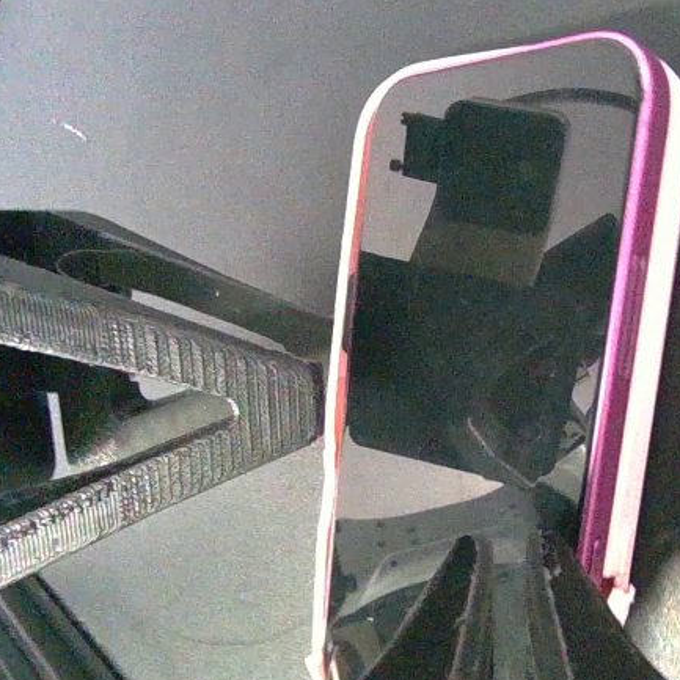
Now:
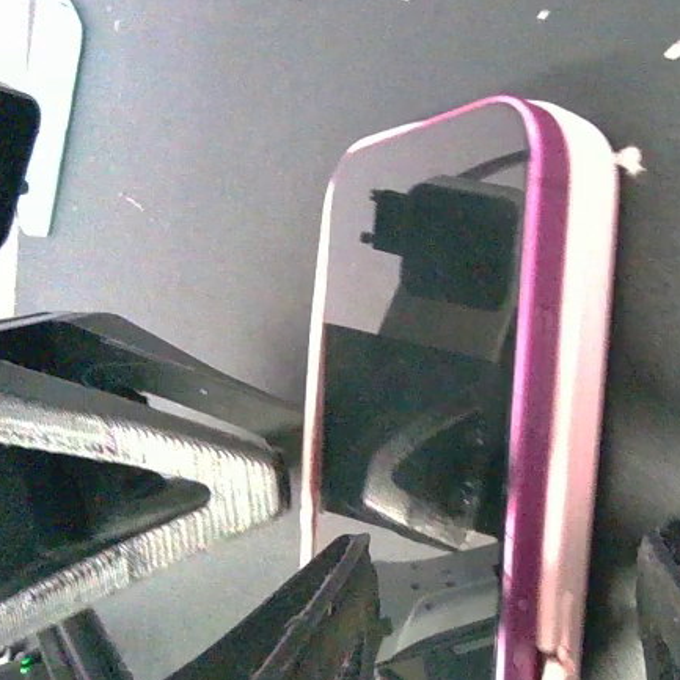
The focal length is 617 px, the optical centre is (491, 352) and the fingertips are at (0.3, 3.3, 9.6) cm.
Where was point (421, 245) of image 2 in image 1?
[458, 171]
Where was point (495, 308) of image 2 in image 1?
[536, 235]
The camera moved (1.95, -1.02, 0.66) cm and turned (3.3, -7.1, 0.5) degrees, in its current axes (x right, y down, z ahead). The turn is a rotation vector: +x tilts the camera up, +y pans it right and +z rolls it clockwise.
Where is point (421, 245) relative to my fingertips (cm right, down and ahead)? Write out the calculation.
Match in image 1: (458, 171)
Lens distortion: small
Corrected for the turn = (458, 171) rotated by (-3.3, 7.1, -0.5) degrees = (533, 209)
Parallax in x = 533 - 421 = 112 px
Pixels from centre = 533 - 491 = 42 px
Depth = (focal length * move right - pixels from centre * move ahead) / parallax = (617 * 1.95 - 42 * 0.66) / 112 = (1203.15 - 27.72) / 112 = 1175.43 / 112 = 10.5 cm
Right of the camera = (x - centre x) * depth / focal length = (421 - 491) * 10.5 / 617 = -1.2 cm
Down from the camera = (y - centre y) * depth / focal length = (245 - 352) * 10.5 / 617 = -1.8 cm
Offset = (right, down, depth) - fingertips = (-1.2, -1.8, 10.5) - (0.3, 3.3, 9.6) = (-1.5, -5.1, 0.9) cm
If I closed now, would that point be between the fingertips? no
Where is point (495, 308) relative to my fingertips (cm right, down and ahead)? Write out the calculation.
Match in image 1: (536, 235)
Lens distortion: small
Corrected for the turn = (536, 235) rotated by (-3.3, 7.1, -0.5) degrees = (612, 269)
Parallax in x = 612 - 495 = 117 px
Pixels from centre = 612 - 491 = 121 px
Depth = (focal length * move right - pixels from centre * move ahead) / parallax = (617 * 1.95 - 121 * 0.66) / 117 = (1203.15 - 79.86) / 117 = 1123.29 / 117 = 9.6 cm
Right of the camera = (x - centre x) * depth / focal length = (495 - 491) * 9.6 / 617 = 0.1 cm
Down from the camera = (y - centre y) * depth / focal length = (308 - 352) * 9.6 / 617 = -0.7 cm
Offset = (right, down, depth) - fingertips = (0.1, -0.7, 9.6) - (0.3, 3.3, 9.6) = (-0.2, -4.0, 0.0) cm
If I closed now, would that point be between the fingertips? no
